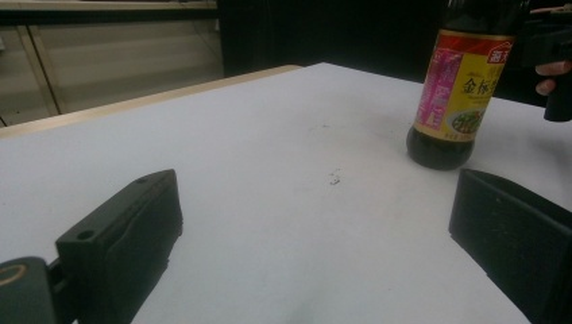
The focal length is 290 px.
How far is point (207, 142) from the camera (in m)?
0.339
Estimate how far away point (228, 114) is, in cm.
41.3
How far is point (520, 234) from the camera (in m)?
0.071
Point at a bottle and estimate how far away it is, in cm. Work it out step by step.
Pixel: (483, 22)
Opposite edges: (430, 64), (493, 90)
Span in pixels = √((493 - 430)² + (90 - 64)²) = 68 px
Physical span ≈ 6.0 cm
Distance from the camera = focal length × physical span / span in pixels = 290 × 6.0 / 68 = 25.6 cm
